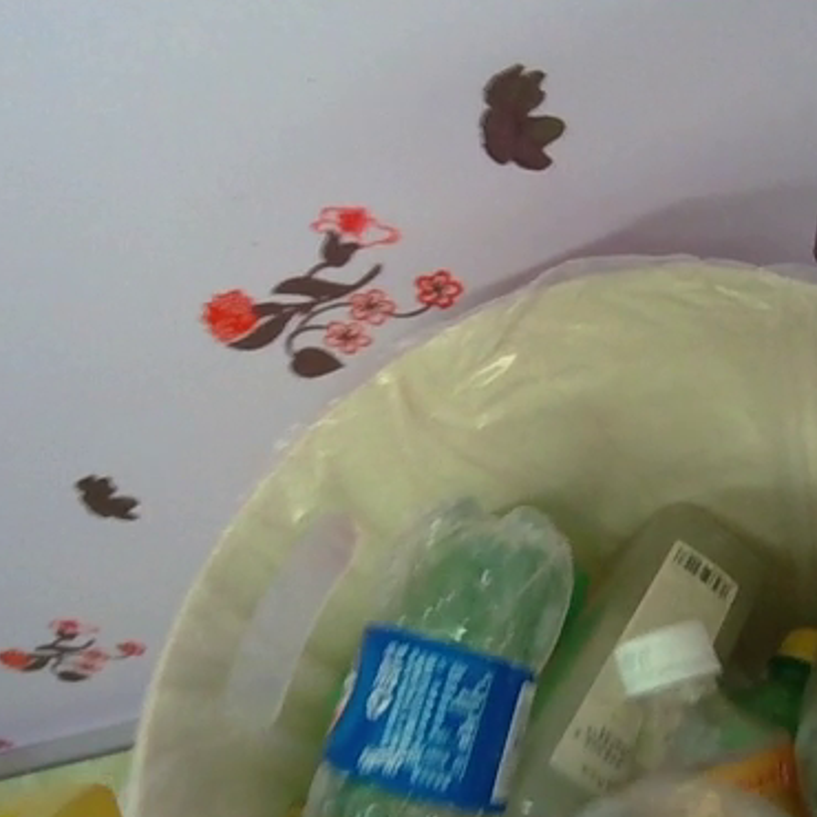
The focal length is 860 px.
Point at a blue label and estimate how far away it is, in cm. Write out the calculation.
Location: (433, 712)
Opposite edges: (347, 697), (517, 745)
Apparent size = √((517 - 347)² + (745 - 697)²) = 177 px
Actual size ≈ 5.0 cm
Depth = focal length × actual size / apparent size = 860 × 5.0 / 177 = 24.3 cm
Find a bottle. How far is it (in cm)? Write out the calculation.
Location: (405, 804)
Opposite edges: (335, 724), (508, 778)
Apparent size = √((508 - 335)² + (778 - 724)²) = 181 px
Actual size ≈ 5.0 cm
Depth = focal length × actual size / apparent size = 860 × 5.0 / 181 = 23.8 cm
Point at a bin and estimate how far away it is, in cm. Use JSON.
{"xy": [634, 385], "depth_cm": 33.2}
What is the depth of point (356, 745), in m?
0.234
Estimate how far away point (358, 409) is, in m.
0.317
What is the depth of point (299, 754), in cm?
30.3
